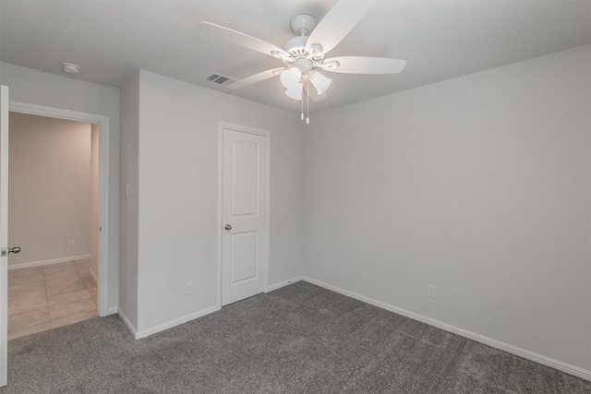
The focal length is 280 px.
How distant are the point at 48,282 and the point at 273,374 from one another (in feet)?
12.3

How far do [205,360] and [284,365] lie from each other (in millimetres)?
643

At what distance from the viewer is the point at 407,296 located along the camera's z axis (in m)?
3.04

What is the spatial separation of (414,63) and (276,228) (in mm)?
2460

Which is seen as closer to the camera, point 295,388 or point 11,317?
point 295,388

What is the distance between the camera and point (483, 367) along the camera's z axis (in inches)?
85.7

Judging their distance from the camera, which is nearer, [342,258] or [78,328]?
[78,328]

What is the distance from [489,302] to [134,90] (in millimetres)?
3773

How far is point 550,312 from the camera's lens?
7.26 ft

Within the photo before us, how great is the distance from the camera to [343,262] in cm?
366

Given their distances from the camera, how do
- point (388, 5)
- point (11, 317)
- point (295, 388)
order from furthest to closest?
point (11, 317) > point (295, 388) > point (388, 5)

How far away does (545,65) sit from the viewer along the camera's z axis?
7.23 feet

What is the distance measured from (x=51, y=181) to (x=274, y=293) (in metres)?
4.35

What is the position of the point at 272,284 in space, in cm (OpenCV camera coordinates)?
(-30, 118, 376)

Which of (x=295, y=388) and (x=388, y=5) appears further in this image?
(x=295, y=388)

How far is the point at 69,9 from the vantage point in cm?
168

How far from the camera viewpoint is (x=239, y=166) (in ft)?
11.0

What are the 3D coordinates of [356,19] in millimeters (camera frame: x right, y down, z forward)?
(274, -791, 1248)

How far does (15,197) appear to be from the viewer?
446 centimetres

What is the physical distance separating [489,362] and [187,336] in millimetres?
2578

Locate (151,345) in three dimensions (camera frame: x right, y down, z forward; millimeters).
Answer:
(-1249, 1293, 2434)

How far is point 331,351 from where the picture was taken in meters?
2.38

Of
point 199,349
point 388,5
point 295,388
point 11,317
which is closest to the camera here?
point 388,5
